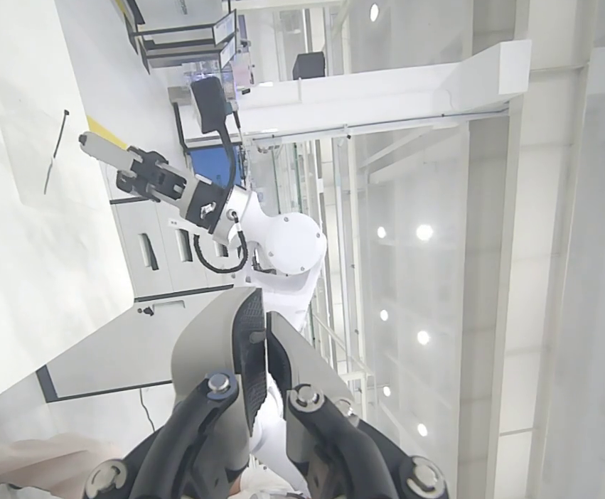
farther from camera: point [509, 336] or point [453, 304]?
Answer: point [453, 304]
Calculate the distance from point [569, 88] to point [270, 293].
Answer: 9.8 feet
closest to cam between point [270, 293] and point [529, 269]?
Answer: point [270, 293]
